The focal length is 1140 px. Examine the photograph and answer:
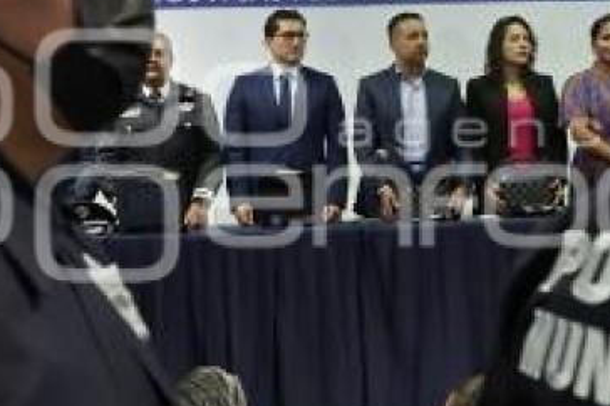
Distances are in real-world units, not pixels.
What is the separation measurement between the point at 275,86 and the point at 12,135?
4.70 m

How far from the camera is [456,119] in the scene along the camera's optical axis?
571 centimetres

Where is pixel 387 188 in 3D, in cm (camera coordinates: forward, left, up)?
(542, -40, 7)

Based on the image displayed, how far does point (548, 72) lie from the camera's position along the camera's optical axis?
22.9 ft

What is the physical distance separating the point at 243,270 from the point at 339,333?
0.49m

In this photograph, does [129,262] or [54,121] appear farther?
[129,262]

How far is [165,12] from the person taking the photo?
6859mm

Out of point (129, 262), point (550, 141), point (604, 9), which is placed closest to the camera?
point (129, 262)

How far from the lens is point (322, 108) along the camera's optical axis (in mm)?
5722

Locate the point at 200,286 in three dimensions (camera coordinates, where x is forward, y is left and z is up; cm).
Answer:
(491, 44, -35)

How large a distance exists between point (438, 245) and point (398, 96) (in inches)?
45.3

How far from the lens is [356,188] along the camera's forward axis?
650cm

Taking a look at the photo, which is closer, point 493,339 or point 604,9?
point 493,339

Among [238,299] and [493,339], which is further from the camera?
[238,299]

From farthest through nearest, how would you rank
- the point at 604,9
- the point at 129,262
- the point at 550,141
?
the point at 604,9, the point at 550,141, the point at 129,262

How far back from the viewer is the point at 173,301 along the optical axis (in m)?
4.89

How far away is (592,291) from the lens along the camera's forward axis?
3.18ft

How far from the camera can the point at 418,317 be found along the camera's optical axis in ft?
16.3

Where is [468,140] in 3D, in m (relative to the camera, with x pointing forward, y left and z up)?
(5.70, -0.82, 0.32)

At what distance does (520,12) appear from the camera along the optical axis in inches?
273

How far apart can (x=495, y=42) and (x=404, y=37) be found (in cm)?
49

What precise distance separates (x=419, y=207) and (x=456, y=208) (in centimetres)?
31

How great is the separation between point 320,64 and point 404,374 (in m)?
2.53
